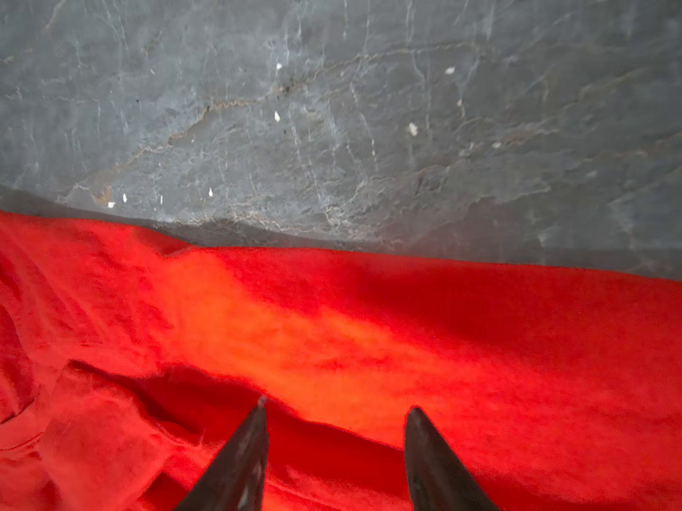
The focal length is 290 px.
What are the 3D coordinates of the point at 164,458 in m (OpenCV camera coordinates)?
(-0.105, 0.113, 0.169)

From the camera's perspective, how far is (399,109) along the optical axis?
5.26 inches

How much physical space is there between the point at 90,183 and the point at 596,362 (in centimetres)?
30.2

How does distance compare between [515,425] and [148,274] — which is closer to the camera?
[515,425]

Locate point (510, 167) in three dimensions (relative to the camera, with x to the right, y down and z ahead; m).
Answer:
(0.071, -0.035, 0.121)

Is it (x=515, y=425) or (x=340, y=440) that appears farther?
(x=340, y=440)

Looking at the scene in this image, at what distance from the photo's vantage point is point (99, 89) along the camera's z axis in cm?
19.4

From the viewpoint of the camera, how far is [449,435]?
0.131m

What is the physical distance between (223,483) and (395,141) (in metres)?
0.132

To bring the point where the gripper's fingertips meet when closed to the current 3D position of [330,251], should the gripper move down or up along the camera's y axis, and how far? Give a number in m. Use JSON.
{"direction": "up", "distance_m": 0.052}

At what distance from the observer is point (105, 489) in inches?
7.16

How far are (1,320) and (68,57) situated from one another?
199 mm

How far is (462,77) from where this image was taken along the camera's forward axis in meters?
0.125

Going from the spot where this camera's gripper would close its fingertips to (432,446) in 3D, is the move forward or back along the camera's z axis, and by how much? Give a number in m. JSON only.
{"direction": "back", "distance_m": 0.021}

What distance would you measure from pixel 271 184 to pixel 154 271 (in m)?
0.087

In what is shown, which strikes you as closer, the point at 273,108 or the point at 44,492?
the point at 273,108

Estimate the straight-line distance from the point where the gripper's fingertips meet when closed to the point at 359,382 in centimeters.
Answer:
4.9

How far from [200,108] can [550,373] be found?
8.51 inches

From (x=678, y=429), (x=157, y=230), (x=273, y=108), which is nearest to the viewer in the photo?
(x=678, y=429)

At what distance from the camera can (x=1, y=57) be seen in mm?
226

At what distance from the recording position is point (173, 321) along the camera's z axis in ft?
0.555

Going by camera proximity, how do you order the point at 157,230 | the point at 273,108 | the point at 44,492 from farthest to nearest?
the point at 44,492
the point at 157,230
the point at 273,108

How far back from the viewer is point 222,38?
161 mm

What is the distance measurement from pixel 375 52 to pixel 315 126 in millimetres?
42

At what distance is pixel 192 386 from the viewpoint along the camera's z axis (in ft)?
0.565

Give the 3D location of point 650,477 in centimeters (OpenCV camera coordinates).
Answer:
(11.6, 7.8, 10.9)

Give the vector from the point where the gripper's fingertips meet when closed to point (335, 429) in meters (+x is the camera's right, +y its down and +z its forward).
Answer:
(-0.001, 0.034, 0.054)
